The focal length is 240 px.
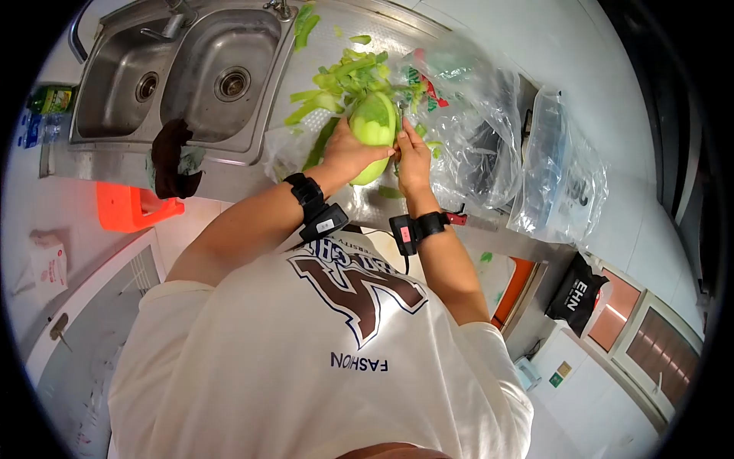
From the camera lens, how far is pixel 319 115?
43.1 cm

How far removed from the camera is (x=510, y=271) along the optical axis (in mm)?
905

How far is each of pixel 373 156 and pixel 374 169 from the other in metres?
0.045

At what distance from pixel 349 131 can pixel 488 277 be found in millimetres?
1023

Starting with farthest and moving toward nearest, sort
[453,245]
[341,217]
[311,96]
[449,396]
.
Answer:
[311,96] → [453,245] → [341,217] → [449,396]

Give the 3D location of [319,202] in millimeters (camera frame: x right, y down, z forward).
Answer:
(-58, -49, 323)

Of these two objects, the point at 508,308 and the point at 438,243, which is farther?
the point at 508,308

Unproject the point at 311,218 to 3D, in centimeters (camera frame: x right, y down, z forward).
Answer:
(-6.8, -2.7, 32.3)

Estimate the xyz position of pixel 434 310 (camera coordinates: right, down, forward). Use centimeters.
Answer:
(8.7, 8.5, 25.5)

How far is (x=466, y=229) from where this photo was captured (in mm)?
1206

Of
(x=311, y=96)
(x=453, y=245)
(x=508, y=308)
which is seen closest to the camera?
(x=453, y=245)

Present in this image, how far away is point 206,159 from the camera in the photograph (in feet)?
1.293

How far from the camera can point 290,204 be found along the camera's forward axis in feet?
0.972

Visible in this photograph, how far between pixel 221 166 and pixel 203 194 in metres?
0.074

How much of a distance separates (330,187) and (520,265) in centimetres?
98.7

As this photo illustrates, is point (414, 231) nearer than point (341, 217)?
No

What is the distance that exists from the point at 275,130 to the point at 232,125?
223 mm

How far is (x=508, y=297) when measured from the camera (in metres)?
0.946

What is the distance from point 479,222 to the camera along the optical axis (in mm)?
1181

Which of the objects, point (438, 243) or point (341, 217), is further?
point (438, 243)

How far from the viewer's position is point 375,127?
36.3 centimetres

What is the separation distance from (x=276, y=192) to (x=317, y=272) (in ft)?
0.401

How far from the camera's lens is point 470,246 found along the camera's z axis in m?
1.193
